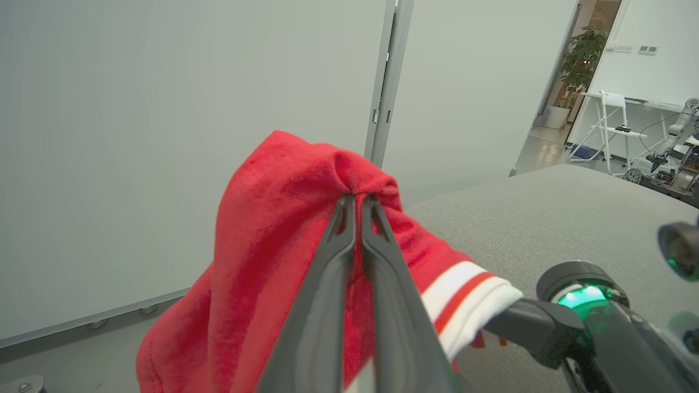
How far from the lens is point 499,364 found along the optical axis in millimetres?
371

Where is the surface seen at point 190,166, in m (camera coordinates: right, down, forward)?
(-0.312, -0.038, 0.511)

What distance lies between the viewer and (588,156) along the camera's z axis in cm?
327.2

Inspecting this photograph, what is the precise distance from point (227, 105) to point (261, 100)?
0.068 metres

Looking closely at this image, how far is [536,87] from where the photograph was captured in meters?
1.182

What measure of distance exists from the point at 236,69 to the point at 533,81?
4.011ft

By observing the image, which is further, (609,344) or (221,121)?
(221,121)

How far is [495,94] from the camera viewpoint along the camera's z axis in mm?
1015

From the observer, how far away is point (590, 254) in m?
0.445

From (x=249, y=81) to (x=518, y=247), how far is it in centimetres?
57.6

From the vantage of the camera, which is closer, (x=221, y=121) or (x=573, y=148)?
(x=221, y=121)

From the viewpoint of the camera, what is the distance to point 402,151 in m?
0.849

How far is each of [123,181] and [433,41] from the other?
2.615 feet

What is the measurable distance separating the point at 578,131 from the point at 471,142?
11.593ft

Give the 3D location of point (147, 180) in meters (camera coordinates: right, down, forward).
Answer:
(-0.374, -0.009, 0.478)

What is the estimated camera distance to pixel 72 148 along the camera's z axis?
15.63 inches

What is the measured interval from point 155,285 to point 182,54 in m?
0.479

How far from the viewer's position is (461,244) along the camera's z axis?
18.42 inches

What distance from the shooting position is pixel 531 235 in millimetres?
482

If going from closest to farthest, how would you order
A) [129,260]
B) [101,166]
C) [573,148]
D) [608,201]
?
[101,166] < [129,260] < [608,201] < [573,148]

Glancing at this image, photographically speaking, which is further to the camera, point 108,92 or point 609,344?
point 108,92

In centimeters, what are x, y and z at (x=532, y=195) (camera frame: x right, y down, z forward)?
(44.9, 2.4, 65.1)

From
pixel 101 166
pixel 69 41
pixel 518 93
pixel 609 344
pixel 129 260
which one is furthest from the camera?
pixel 518 93
